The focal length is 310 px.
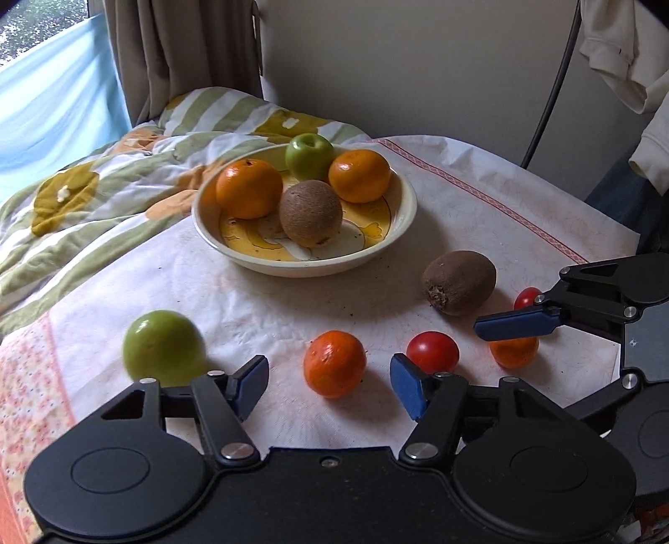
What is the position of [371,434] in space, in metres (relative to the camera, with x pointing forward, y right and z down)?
(0.168, 0.024, 0.084)

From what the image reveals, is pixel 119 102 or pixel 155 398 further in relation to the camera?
pixel 119 102

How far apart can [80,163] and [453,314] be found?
122.6 cm

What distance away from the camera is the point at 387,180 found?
11.00 inches

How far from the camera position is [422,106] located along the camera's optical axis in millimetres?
794

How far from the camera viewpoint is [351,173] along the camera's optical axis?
0.879ft

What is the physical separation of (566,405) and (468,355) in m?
0.094

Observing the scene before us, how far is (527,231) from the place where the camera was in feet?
0.976

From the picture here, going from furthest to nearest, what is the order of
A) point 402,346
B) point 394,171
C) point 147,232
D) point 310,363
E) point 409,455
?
point 147,232 > point 394,171 > point 402,346 > point 310,363 > point 409,455

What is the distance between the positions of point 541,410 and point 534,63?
83.8cm

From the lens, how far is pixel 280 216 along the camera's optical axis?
24.4 centimetres

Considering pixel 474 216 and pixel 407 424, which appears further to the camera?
pixel 474 216

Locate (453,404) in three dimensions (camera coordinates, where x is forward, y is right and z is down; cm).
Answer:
(8.1, 3.6, 3.2)

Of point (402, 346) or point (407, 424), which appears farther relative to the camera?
point (402, 346)

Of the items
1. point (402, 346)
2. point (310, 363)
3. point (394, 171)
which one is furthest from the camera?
point (394, 171)

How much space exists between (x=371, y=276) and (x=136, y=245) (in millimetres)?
484

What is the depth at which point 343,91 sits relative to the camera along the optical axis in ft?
3.122

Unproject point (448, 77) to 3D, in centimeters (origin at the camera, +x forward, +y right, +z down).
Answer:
(67.3, 33.1, -59.7)

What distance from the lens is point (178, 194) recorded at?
0.618 metres

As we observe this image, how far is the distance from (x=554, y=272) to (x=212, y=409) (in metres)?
0.323

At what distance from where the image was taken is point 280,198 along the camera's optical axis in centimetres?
27.1

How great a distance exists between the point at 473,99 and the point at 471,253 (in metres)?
0.725

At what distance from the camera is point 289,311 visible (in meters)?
0.223
